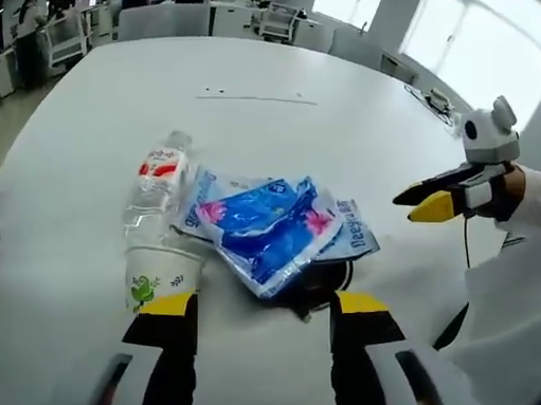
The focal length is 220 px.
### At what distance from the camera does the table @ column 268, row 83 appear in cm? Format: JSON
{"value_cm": 52.5}

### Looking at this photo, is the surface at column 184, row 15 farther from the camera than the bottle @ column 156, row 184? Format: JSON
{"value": true}

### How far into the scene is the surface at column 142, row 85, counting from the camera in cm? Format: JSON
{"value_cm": 40.5}

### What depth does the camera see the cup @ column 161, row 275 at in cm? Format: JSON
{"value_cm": 15.1}

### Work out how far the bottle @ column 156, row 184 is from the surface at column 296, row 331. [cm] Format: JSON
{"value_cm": 20.9}

